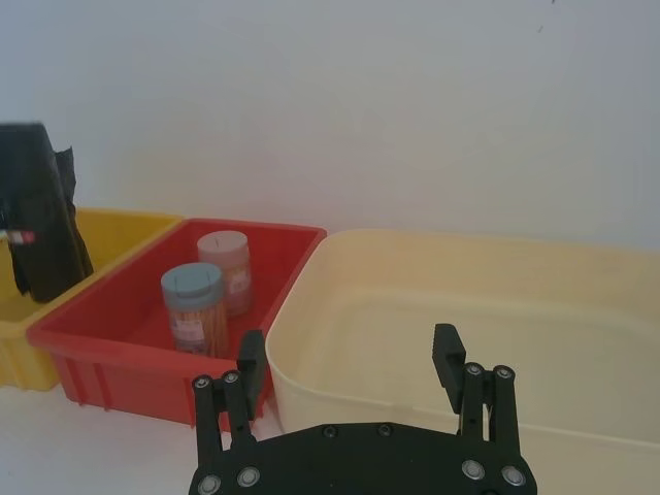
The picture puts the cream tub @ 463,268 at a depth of 0.450 m.
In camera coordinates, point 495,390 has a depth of 0.139 m.
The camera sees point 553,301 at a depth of 0.442 m.
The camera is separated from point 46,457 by 0.284 m.
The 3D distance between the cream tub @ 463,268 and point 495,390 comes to 0.325 m.
